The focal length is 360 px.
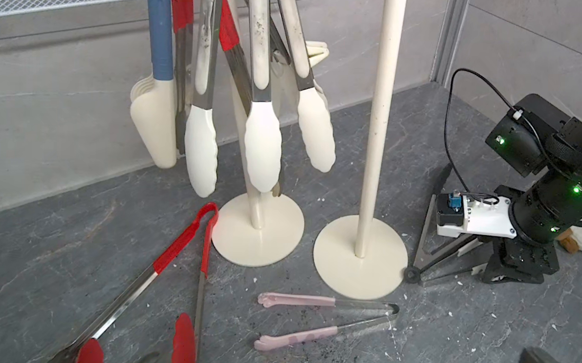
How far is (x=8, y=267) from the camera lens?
0.539 meters

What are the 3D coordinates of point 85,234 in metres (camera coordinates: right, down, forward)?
(-0.292, 0.072, 0.574)

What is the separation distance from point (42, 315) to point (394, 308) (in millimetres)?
439

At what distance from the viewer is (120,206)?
23.98 inches

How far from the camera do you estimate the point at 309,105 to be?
1.223 feet

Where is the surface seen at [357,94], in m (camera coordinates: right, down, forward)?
(0.163, -0.195, 0.833)

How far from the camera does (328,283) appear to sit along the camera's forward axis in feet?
1.610

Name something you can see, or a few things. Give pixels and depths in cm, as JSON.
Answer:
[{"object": "bare rack", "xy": [379, 101], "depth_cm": 36.1}]

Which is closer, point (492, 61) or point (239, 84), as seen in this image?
point (239, 84)

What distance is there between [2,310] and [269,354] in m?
0.332

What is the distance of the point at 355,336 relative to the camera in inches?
17.35

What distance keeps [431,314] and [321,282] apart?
0.499 ft

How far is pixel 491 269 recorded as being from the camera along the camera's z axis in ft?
1.381

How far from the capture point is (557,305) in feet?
1.464

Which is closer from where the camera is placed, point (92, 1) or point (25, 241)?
point (92, 1)

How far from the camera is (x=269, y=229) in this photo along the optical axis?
56.1 cm

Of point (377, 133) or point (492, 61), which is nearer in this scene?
point (377, 133)

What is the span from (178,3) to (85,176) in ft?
1.401
